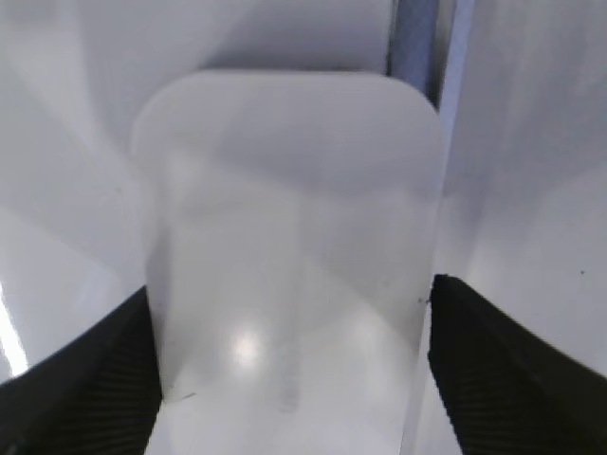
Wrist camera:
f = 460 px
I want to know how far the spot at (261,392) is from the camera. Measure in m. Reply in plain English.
It's roughly 0.111 meters from the lens.

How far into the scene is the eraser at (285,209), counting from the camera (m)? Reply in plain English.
I'd estimate 0.095 meters.

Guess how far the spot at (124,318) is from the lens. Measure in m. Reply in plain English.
About 0.094 meters from the camera.

